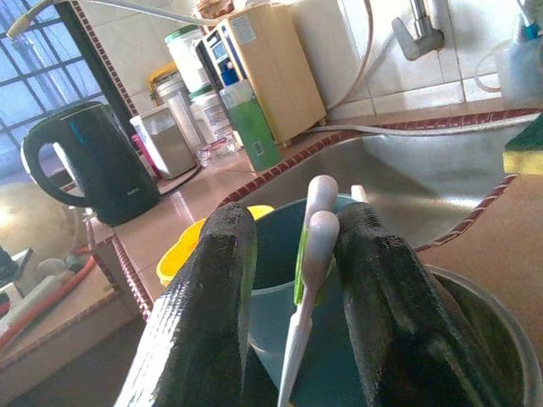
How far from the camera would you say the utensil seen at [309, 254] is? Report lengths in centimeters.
9.0 centimeters
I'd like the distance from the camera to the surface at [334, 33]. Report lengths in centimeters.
69.1 centimeters
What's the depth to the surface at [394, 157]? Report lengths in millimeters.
606 millimeters
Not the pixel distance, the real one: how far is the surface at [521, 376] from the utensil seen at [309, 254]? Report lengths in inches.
4.8 inches
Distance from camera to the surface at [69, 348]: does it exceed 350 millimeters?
Yes
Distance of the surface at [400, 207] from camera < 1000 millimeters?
Yes
